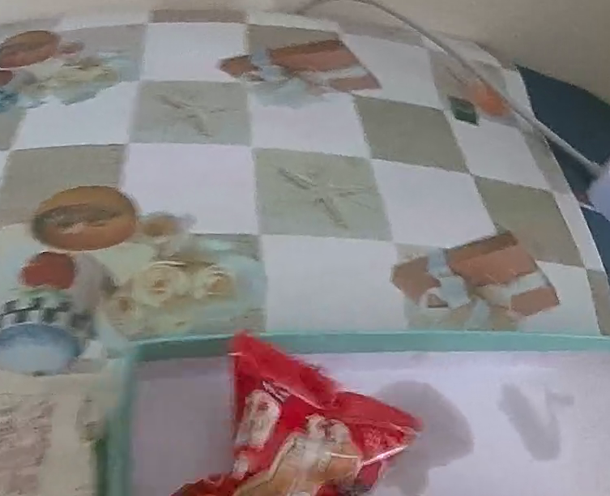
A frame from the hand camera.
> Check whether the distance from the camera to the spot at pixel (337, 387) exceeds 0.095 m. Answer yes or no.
yes
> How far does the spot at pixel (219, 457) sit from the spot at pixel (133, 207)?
12.5 cm
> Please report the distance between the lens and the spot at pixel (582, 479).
19.6 cm
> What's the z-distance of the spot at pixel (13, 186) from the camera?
22.4 cm
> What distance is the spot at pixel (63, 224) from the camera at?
21.5 cm
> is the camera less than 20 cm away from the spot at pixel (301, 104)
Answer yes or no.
no
